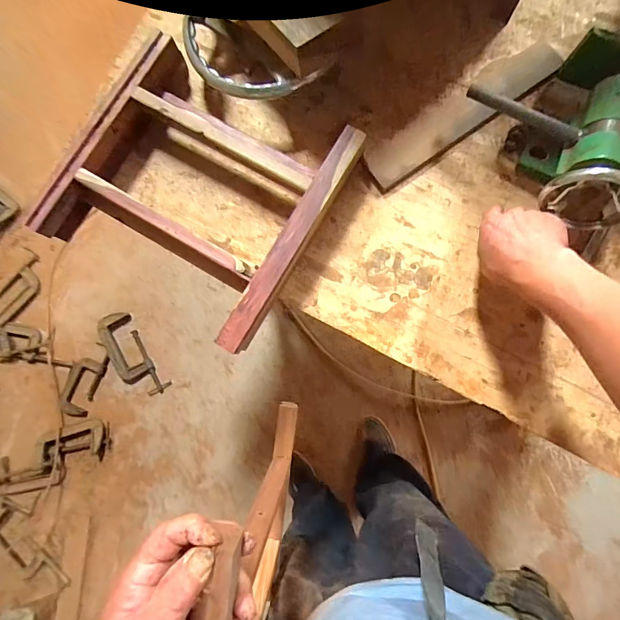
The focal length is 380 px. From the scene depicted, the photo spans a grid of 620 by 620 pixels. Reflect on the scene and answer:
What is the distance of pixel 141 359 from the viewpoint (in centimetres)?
124.6

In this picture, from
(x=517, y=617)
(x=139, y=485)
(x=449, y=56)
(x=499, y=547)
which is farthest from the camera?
(x=139, y=485)

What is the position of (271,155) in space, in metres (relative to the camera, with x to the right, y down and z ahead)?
(-0.051, -0.205, 0.499)

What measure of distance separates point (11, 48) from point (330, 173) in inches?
62.75

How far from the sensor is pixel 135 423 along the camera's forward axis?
49.12 inches

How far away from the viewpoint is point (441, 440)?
3.789 ft

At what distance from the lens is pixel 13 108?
1.343 metres

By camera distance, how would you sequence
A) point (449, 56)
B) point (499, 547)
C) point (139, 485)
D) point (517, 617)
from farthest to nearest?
point (139, 485) → point (499, 547) → point (449, 56) → point (517, 617)

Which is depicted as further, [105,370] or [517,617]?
[105,370]

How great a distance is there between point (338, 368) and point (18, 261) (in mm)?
1134

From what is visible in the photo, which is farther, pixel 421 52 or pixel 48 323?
pixel 48 323

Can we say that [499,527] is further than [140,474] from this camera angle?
No

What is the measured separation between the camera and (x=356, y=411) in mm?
1179

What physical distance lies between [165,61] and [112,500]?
126.0 cm

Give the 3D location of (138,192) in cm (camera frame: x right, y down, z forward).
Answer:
(-24.8, -17.0, 54.5)

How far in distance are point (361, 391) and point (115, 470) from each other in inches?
32.91

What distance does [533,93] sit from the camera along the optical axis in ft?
1.738

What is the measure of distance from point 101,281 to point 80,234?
0.170 metres

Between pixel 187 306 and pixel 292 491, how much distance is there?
66.5 centimetres

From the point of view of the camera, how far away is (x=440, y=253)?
51.8 cm

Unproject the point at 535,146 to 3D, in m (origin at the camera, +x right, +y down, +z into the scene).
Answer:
(0.303, -0.219, 0.506)

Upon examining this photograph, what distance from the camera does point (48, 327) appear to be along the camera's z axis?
1249 millimetres

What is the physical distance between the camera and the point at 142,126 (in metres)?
0.538
